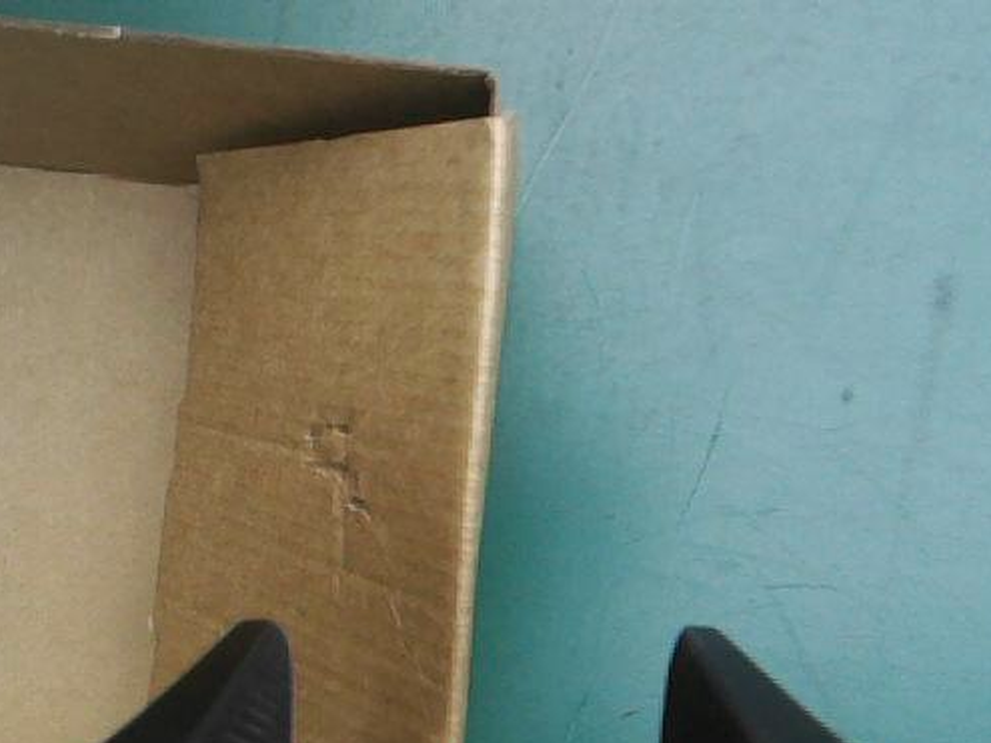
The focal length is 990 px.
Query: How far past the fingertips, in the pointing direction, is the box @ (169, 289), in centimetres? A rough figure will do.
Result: 16
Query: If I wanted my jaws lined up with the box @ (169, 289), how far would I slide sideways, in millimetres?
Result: left 83
